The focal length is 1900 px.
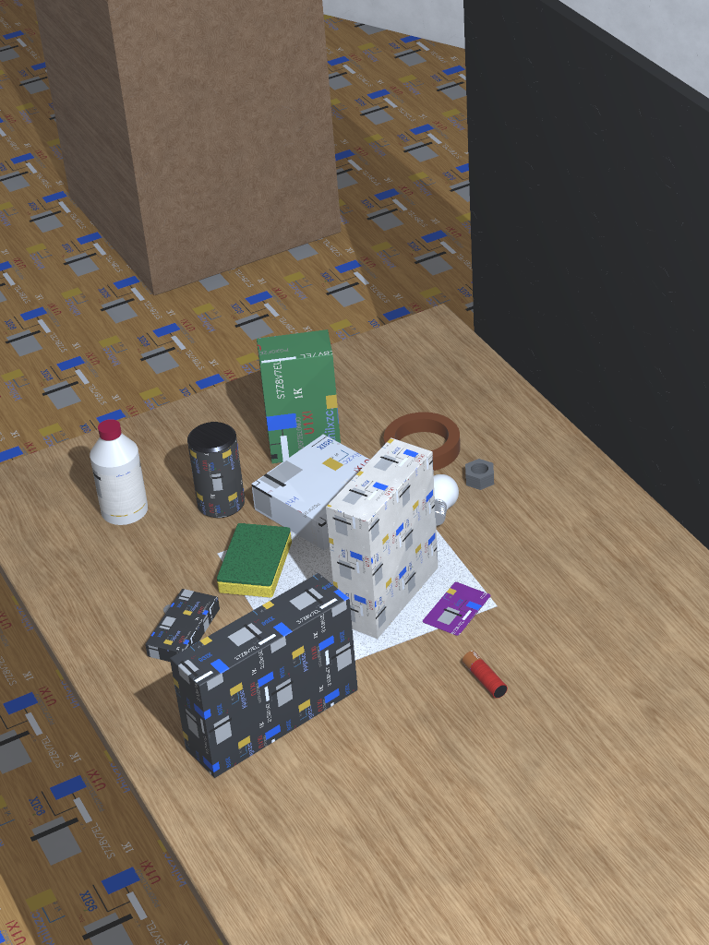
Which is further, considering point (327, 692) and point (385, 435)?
point (385, 435)

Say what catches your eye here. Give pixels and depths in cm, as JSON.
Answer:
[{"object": "battery", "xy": [485, 675], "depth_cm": 231.5}]

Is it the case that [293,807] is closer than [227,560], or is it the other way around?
[293,807]

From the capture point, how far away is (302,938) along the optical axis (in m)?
2.054

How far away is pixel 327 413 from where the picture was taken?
8.691 feet

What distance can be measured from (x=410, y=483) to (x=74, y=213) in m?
2.463

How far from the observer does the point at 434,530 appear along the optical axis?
2.452 metres

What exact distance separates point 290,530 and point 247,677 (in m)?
0.388

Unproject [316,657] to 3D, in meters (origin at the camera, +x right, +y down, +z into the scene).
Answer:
(-0.045, 0.219, 2.251)

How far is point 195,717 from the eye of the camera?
2199 mm

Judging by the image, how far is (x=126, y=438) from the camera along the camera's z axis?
8.410 feet

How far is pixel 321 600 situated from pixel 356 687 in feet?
0.498

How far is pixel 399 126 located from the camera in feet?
15.851

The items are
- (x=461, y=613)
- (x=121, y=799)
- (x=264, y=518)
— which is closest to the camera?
(x=461, y=613)

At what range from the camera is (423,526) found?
2.419 metres

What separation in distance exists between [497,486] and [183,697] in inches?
24.56

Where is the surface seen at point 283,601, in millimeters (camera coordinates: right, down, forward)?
(-83, 151, 2240)

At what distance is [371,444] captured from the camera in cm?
271.2
